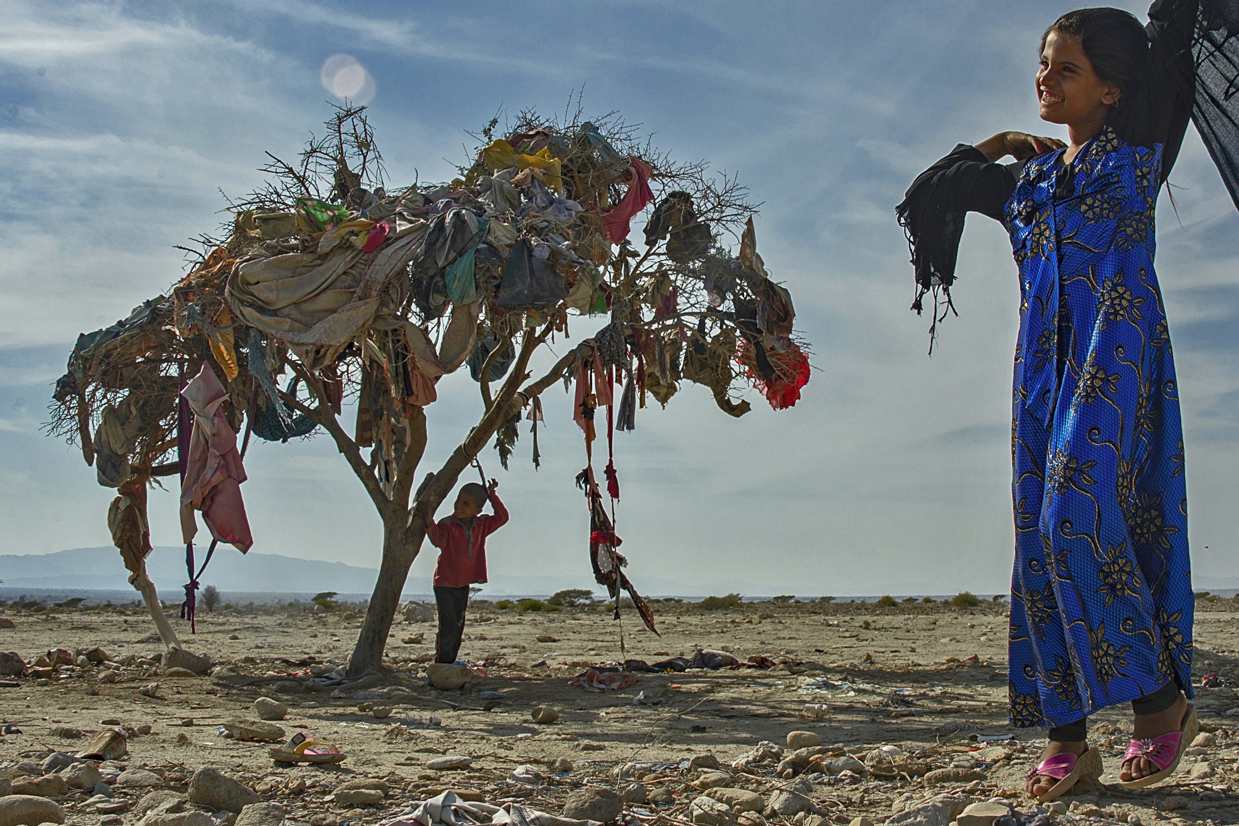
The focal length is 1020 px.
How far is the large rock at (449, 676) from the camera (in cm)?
823.4
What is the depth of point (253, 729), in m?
5.262
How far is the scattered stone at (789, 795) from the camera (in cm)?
314.3
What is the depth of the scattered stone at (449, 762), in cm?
427.3
